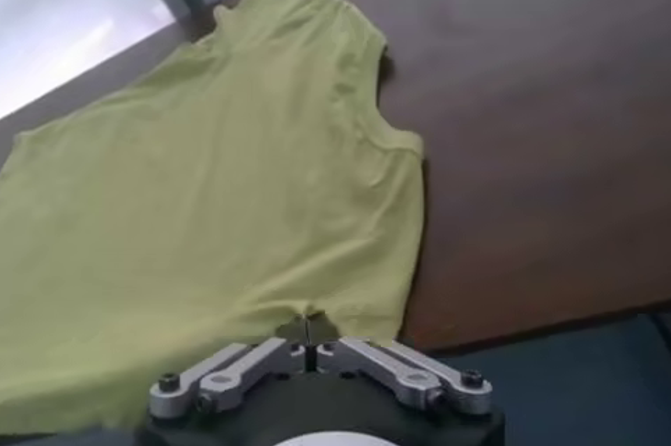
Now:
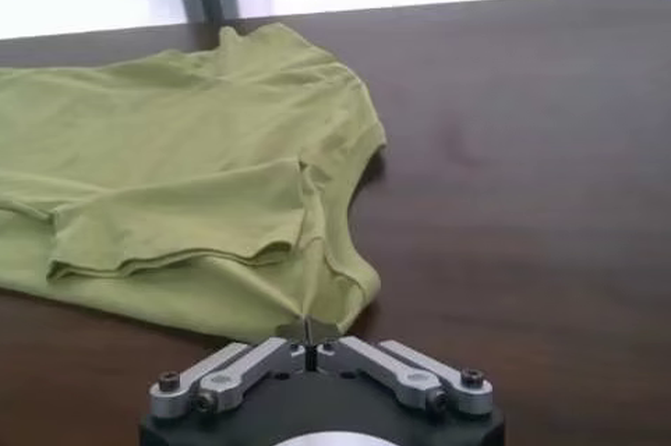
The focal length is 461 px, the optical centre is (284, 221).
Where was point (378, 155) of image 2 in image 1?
[385, 55]
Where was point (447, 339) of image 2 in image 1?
[485, 161]
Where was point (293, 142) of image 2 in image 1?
[314, 75]
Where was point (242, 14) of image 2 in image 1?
out of view
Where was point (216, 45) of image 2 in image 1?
[215, 25]
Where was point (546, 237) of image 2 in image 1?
[541, 59]
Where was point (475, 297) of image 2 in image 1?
[497, 125]
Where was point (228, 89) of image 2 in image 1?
[241, 58]
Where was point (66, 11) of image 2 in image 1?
[72, 55]
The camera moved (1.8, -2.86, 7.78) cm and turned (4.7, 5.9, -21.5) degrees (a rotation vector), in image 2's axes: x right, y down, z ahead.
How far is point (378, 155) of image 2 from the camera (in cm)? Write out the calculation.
Same point in image 1: (385, 55)
Lens distortion: small
Without the rotation = (385, 55) rotated by (-4.7, -5.9, 21.5) degrees = (380, 136)
Disparity in y = 136 - 155 = -19 px
Pixels from centre = 136 - 221 = -85 px
Depth = (focal length * move down - pixels from centre * move ahead) / disparity = (461 * (-2.86) - (-85) * 7.78) / (-19) = (-1318.46 - (-661.3)) / (-19) = -657.16 / (-19) = 34.6 cm
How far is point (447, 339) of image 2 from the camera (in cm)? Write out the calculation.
Same point in image 1: (485, 161)
Lens distortion: small
Without the rotation = (485, 161) rotated by (-4.7, -5.9, 21.5) degrees = (432, 266)
Disparity in y = 266 - 339 = -73 px
Pixels from centre = 266 - 221 = 45 px
Depth = (focal length * move down - pixels from centre * move ahead) / disparity = (461 * (-2.86) - 45 * 7.78) / (-73) = (-1318.46 - 350.1) / (-73) = -1668.56 / (-73) = 22.9 cm
